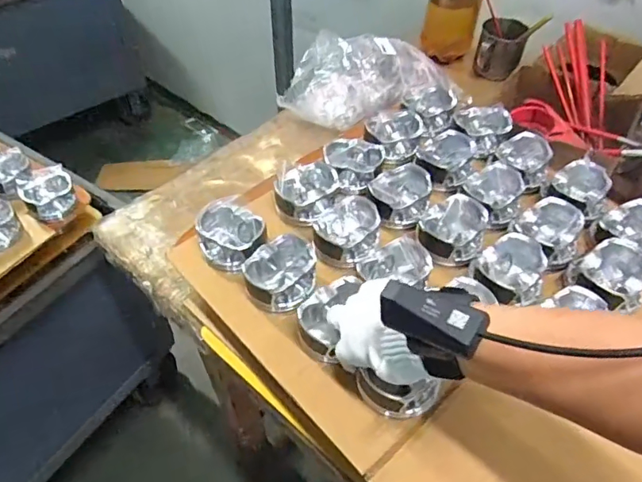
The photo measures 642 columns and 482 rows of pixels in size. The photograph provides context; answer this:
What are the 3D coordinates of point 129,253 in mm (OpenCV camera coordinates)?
(-272, 18, 694)

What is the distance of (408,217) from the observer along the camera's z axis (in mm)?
624

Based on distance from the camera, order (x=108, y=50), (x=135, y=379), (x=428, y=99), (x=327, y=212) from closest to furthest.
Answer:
(x=327, y=212)
(x=428, y=99)
(x=135, y=379)
(x=108, y=50)

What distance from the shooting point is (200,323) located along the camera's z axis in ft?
2.022

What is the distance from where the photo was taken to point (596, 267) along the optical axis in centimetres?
55.6

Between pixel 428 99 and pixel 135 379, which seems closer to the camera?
pixel 428 99

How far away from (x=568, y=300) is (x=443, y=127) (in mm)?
330

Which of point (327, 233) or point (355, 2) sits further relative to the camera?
point (355, 2)

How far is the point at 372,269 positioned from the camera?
55.2 cm

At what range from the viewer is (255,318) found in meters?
0.544

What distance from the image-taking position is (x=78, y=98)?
2.037m

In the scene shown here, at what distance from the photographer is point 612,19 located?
3.022ft

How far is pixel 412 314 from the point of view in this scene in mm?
337

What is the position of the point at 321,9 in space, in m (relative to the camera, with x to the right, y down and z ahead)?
(-0.001, -0.668, 1.425)

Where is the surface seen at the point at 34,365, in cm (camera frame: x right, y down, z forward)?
(-59.7, 26.0, 101.1)

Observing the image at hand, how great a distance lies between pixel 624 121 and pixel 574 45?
15.6cm

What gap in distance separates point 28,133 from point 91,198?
138.3 cm

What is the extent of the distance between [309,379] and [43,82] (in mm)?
1965

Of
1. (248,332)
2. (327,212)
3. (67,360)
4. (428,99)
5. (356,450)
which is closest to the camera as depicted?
(356,450)

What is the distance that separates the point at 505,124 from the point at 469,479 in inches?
19.29

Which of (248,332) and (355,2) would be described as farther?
(355,2)

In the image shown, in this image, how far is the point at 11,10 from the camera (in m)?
1.768

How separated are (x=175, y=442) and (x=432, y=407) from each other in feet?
3.206
